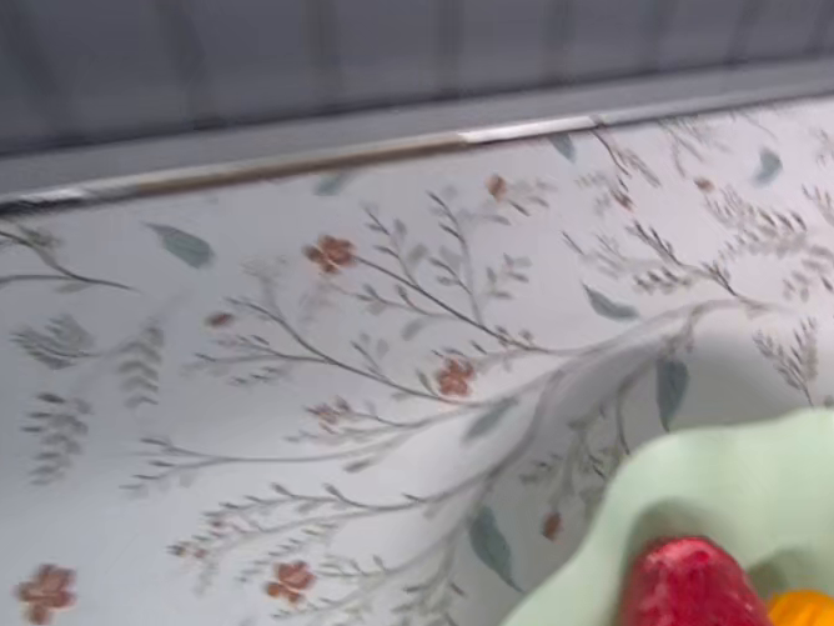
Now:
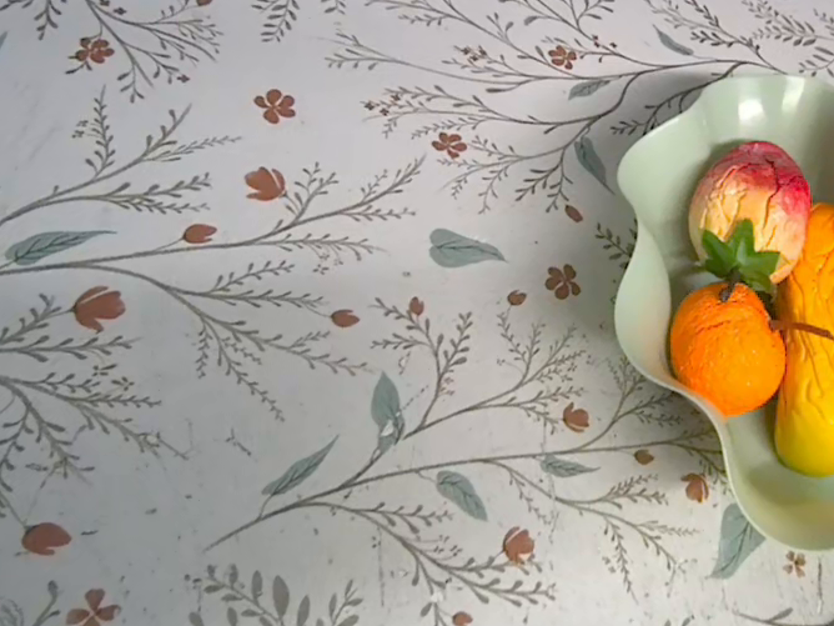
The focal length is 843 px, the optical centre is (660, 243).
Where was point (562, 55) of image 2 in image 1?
[455, 375]
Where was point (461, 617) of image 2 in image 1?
out of view
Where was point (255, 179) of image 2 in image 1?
out of view
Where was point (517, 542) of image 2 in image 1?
out of view
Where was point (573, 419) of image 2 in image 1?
out of view
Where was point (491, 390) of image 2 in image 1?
out of view
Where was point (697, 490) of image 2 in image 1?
out of view
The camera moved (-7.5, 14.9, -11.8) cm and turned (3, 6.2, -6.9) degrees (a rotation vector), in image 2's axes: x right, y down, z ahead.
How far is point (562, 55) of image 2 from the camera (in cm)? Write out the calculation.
Same point in image 1: (455, 375)
Lens distortion: small, but non-square pixels can throw off triangulation
Estimated depth ~ 44.7 cm
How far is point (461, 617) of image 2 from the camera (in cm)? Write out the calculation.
Same point in image 1: out of view, so can't triangulate
Estimated depth ~ 28.4 cm
